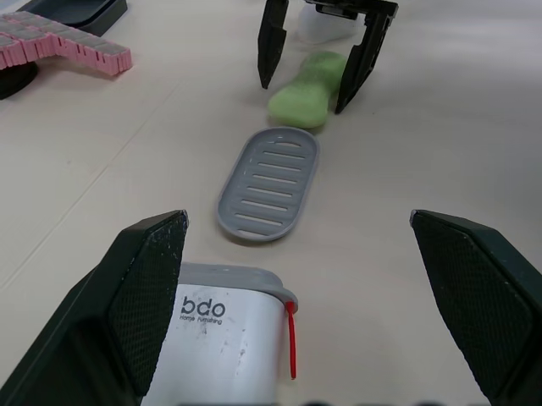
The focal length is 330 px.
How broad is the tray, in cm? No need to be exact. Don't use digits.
Six centimetres.

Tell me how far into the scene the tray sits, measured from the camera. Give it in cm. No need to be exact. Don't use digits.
Twenty-four centimetres.

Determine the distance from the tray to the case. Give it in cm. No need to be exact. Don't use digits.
Thirteen centimetres.

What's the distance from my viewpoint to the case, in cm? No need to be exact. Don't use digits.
Thirteen centimetres.

